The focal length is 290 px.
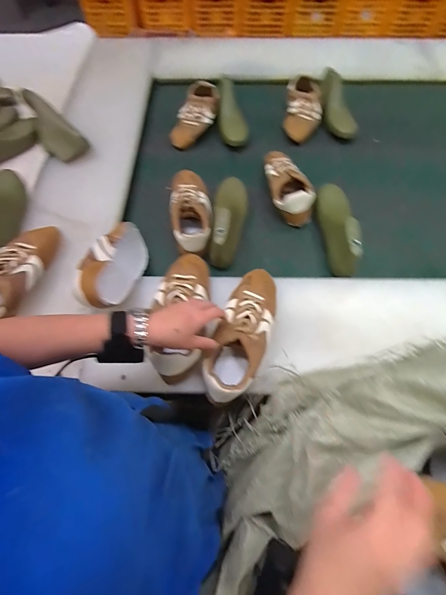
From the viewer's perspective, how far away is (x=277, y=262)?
30.47 inches

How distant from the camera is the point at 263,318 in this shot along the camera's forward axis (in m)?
0.537

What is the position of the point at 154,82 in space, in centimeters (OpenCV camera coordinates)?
(-24.6, -77.0, 104.7)

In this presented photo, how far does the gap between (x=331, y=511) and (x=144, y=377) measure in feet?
1.237

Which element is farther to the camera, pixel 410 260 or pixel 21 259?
pixel 410 260

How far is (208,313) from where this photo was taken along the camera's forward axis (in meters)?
0.462

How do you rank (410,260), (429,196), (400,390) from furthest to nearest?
(410,260) > (429,196) > (400,390)

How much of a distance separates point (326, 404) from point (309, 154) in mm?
832

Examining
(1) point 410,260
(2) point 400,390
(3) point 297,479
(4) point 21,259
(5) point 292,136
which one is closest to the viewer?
(2) point 400,390

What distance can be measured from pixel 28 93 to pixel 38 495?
95.9cm

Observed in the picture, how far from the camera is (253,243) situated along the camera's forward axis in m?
0.746

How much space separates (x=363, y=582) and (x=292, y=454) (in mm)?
147

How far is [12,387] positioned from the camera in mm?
204

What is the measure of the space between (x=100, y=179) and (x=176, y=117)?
1.028ft

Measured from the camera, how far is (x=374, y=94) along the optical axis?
1.054m

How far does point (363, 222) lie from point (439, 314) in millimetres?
322

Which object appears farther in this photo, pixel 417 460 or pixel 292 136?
pixel 292 136

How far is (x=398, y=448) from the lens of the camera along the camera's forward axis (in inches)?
13.91

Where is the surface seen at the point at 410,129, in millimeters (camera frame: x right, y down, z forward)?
(648, -580, 1011)

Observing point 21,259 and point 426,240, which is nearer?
point 21,259

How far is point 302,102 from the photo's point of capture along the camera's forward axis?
3.032ft

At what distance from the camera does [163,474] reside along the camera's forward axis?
11.32 inches

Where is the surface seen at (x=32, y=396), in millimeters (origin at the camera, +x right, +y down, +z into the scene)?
(-138, 72, 211)
